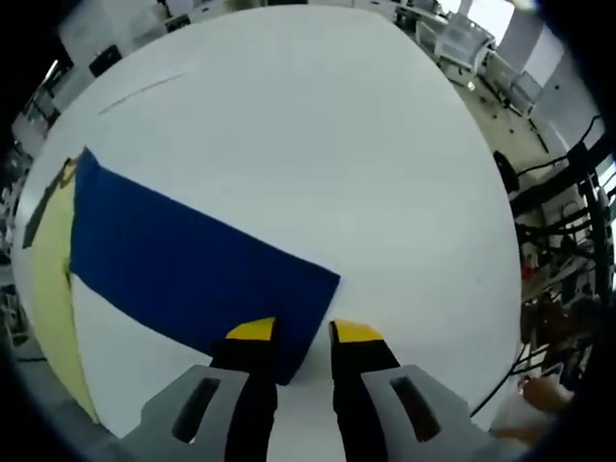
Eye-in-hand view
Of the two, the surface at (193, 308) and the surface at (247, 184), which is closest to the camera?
surface at (193, 308)
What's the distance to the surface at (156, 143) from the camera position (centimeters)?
16.5
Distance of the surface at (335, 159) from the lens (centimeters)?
15.1
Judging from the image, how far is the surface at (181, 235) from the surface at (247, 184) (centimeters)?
6.4
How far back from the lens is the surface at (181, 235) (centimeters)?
13.3
